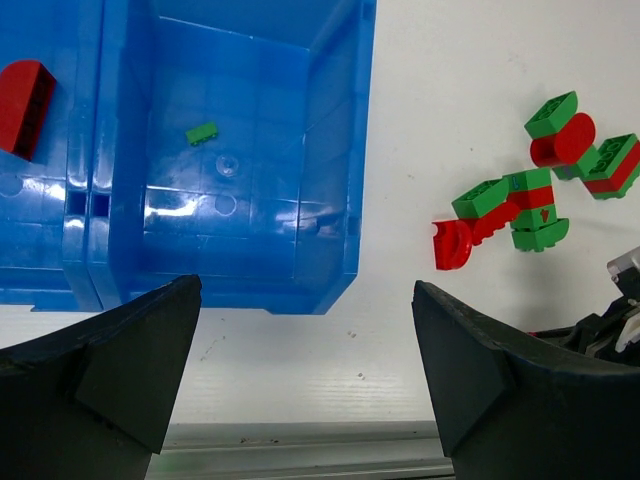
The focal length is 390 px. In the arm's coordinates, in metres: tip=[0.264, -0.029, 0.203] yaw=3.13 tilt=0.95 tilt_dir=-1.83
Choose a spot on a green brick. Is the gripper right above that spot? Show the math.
Green brick: at (556, 112)
Going straight down, the gripper lands at: (240, 267)
Gap right in the picture ≈ 0.311 m
Gap up in the picture ≈ 0.157 m
Picture right, in the arm's axes = (cos(yaw), sin(yaw)) = (cos(3.13), sin(3.13)) = (-1.000, 0.012)
Picture up, in the arm's axes = (-sin(yaw), cos(yaw)) = (-0.012, -1.000)
Move = gap right * picture right + gap up * picture up = 0.311 * (-1.000, 0.012) + 0.157 * (-0.012, -1.000) = (-0.313, -0.153) m
New position = tip + move = (0.264, -0.029) + (-0.313, -0.153) = (-0.049, -0.182) m
Length of the move = sqrt((-0.313)^2 + (-0.153)^2) = 0.348 m
Lined up (within 0.02 m)? 0.348 >= 0.02, so no
